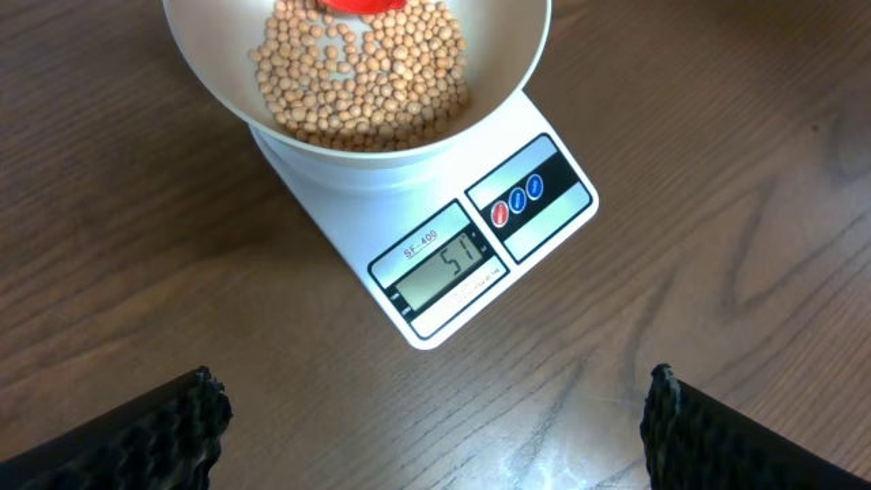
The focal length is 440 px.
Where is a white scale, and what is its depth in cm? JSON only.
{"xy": [442, 226], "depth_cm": 26.1}
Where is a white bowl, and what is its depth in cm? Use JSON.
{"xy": [219, 26], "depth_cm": 21.1}
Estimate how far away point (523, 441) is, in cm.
26.5
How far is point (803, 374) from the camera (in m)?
0.297
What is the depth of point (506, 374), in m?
0.271
